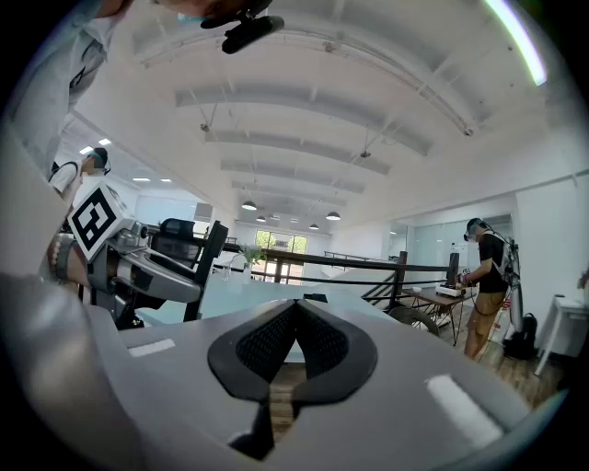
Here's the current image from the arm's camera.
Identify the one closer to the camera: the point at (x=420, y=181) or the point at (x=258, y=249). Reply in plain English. Checking the point at (x=420, y=181) against the point at (x=258, y=249), the one with less depth is the point at (x=258, y=249).
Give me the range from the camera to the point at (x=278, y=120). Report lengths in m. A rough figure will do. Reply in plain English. The estimated depth of the point at (x=278, y=120) from the camera is 2.7 metres.
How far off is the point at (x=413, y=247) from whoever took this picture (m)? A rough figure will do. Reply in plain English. The z-distance from the camera to the point at (x=413, y=247) is 4.0 metres.
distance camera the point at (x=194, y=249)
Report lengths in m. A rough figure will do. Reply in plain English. The distance between the lens and the point at (x=194, y=249) is 1.0 metres.
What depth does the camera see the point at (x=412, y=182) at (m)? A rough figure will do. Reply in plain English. From the viewpoint of this photo, the point at (x=412, y=182) is 2.8 metres away.
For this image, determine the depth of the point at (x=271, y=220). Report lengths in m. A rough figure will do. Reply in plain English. The point at (x=271, y=220) sits 6.4 metres from the camera.
